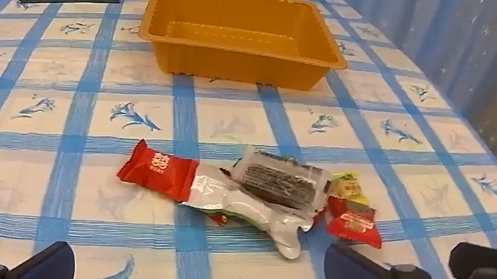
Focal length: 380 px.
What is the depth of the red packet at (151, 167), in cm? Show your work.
Physical size ≈ 6.4 cm
Endpoints: (128, 159), (192, 183)
Size in pixels = sqrt((192 - 128)^2 + (183 - 159)^2) = 68 px
Distance from the camera = focal length * physical size / size in pixels = 380 * 6.4 / 68 = 35.8 cm
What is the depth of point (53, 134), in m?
0.405
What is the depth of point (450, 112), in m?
0.556
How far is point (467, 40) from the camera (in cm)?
95.5
